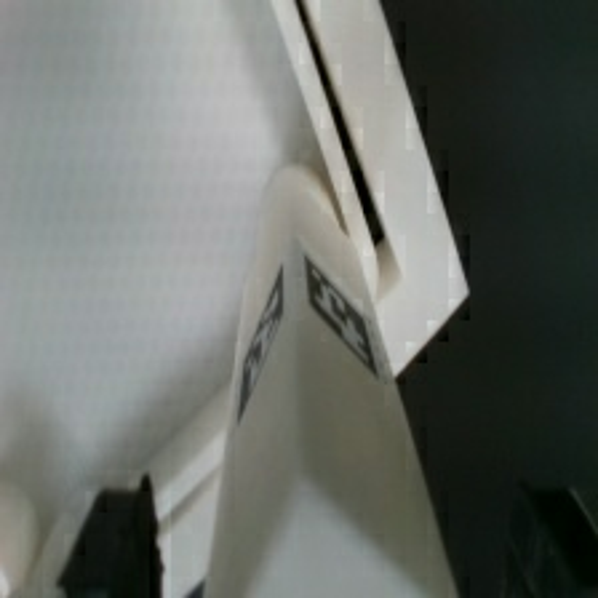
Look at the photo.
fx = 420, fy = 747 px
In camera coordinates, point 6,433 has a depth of 191 mm.
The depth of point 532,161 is 186 mm.
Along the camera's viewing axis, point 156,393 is 194 mm out.
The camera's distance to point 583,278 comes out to 200 mm.
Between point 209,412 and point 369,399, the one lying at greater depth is point 209,412.
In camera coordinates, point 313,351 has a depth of 76 mm.
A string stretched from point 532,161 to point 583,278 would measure 45 mm.
